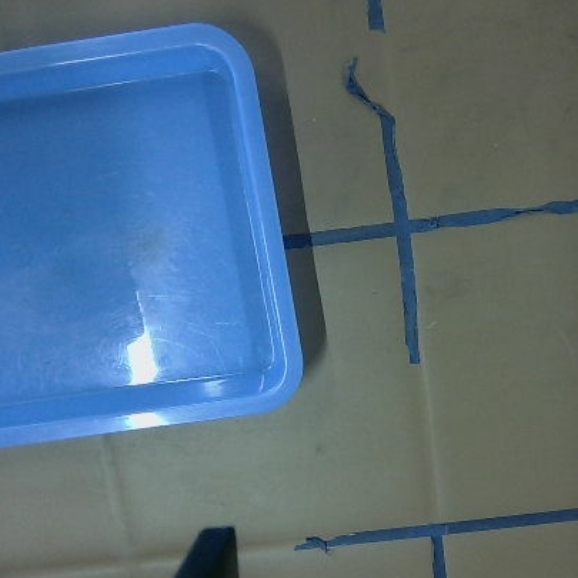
The lateral and vertical move bringing the gripper in line with the blue tray @ x=109, y=293 is 8.5 inches to the left and 1.2 inches up.
The approach-axis offset between the TCP and the blue tray @ x=109, y=293 is 12.7 inches.
